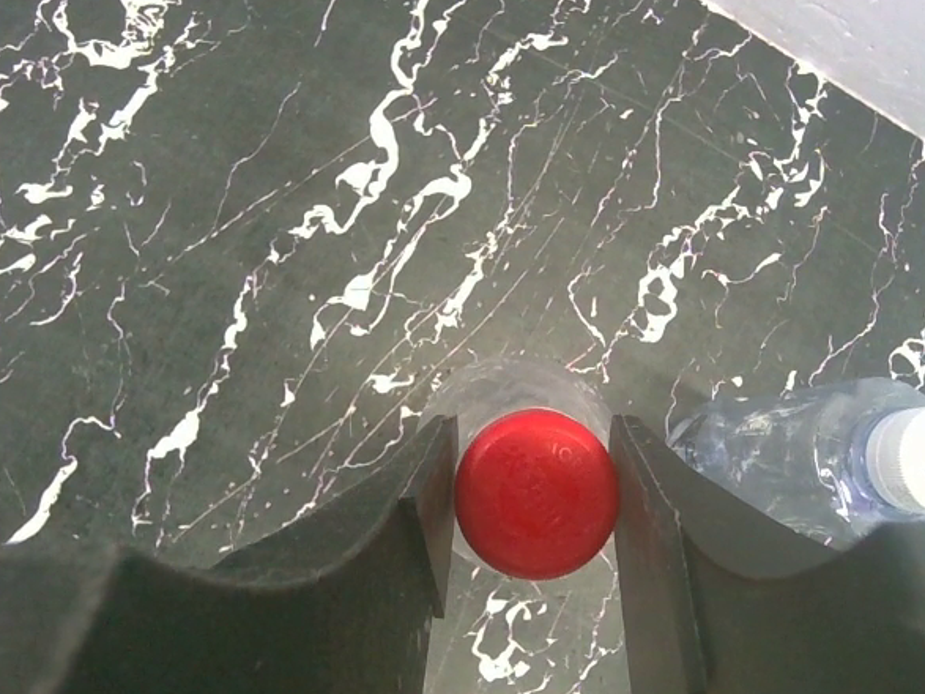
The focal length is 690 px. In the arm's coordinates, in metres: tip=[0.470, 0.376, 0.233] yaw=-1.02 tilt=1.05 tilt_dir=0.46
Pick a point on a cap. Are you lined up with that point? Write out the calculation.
Cap: at (536, 477)
Going straight down, the gripper lands at: (536, 430)
Gap right in the image ≈ -0.003 m
Gap up in the image ≈ -0.010 m
Image right, in the arm's axes = (cos(yaw), sin(yaw)) = (cos(-1.02), sin(-1.02)) = (0.523, -0.852)
Image up, in the arm's axes = (-sin(yaw), cos(yaw)) = (0.852, 0.523)
Move = gap right × image right + gap up × image up = -0.003 × (0.523, -0.852) + (-0.010) × (0.852, 0.523) = (-0.010, -0.003) m
Goal = tip + move = (0.470, 0.376) + (-0.010, -0.003) = (0.460, 0.373) m
Distance to move = √((-0.010)² + (-0.003)²) = 0.010 m
Lined up (within 0.02 m)? 0.010 < 0.02, so yes
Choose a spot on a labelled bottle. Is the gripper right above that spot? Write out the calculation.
Labelled bottle: at (846, 458)
Going straight down, the gripper lands at: (536, 430)
Gap right in the image ≈ 0.107 m
Gap up in the image ≈ -0.007 m
Image right, in the arm's axes = (cos(yaw), sin(yaw)) = (cos(-1.02), sin(-1.02)) = (0.523, -0.852)
Image up, in the arm's axes = (-sin(yaw), cos(yaw)) = (0.852, 0.523)
Move = gap right × image right + gap up × image up = 0.107 × (0.523, -0.852) + (-0.007) × (0.852, 0.523) = (0.050, -0.095) m
Goal = tip + move = (0.470, 0.376) + (0.050, -0.095) = (0.520, 0.281) m
Distance to move = √(0.050² + (-0.095)²) = 0.107 m
Lined up (within 0.02 m)? 0.107 ≥ 0.02, so no
